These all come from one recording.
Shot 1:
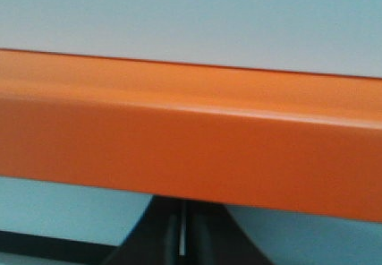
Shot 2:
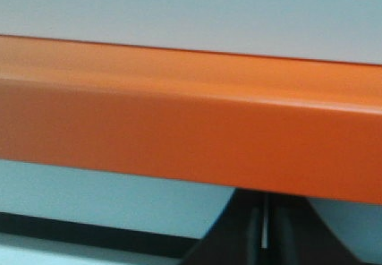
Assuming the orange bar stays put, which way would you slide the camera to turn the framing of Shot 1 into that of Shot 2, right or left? left
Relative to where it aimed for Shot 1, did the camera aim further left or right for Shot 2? left
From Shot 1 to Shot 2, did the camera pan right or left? left
